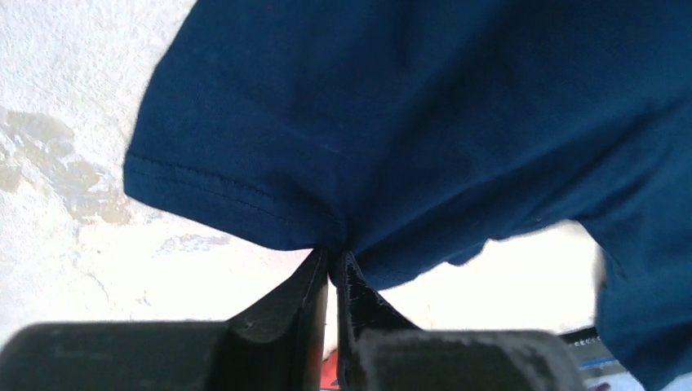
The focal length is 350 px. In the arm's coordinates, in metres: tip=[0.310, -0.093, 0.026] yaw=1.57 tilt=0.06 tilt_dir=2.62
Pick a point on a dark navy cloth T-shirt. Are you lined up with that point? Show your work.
Dark navy cloth T-shirt: pixel (397, 130)
Going straight down, the gripper lands at: (333, 239)
Offset right in the picture ≈ 0.024 m
Offset up in the picture ≈ 0.052 m
Picture right, in the arm's axes = (cos(yaw), sin(yaw)) = (cos(1.57), sin(1.57)) = (0.001, 1.000)
Picture up, in the arm's axes = (-sin(yaw), cos(yaw)) = (-1.000, 0.001)
Move = offset right × picture right + offset up × picture up = 0.024 × (0.001, 1.000) + 0.052 × (-1.000, 0.001) = (-0.052, 0.024) m
Target = tip + move = (0.310, -0.093) + (-0.052, 0.024) = (0.258, -0.069) m
Distance to move = √((-0.052)² + 0.024²) = 0.057 m
Lined up (within 0.02 m)? 0.057 ≥ 0.02, so no
